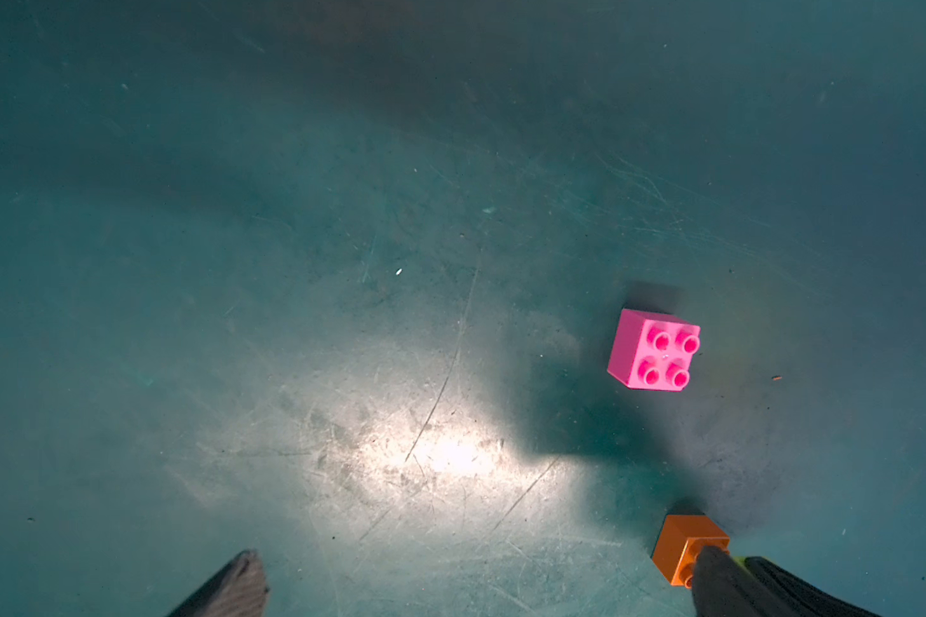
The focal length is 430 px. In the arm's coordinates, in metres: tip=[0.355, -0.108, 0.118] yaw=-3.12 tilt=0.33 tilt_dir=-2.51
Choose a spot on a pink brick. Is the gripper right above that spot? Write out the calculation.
Pink brick: at (658, 343)
Spot straight below the gripper: (420, 349)
Offset right in the picture ≈ 0.109 m
Offset up in the picture ≈ -0.003 m
Picture right, in the arm's axes = (cos(yaw), sin(yaw)) = (cos(-3.12), sin(-3.12)) = (-1.000, -0.022)
Picture up, in the arm's axes = (-sin(yaw), cos(yaw)) = (0.022, -1.000)
Move = offset right × picture right + offset up × picture up = 0.109 × (-1.000, -0.022) + (-0.003) × (0.022, -1.000) = (-0.109, 0.001) m
Goal = tip + move = (0.355, -0.108) + (-0.109, 0.001) = (0.246, -0.107) m
Distance to move = √((-0.109)² + 0.001²) = 0.109 m
Lined up (within 0.02 m)? 0.109 ≥ 0.02, so no
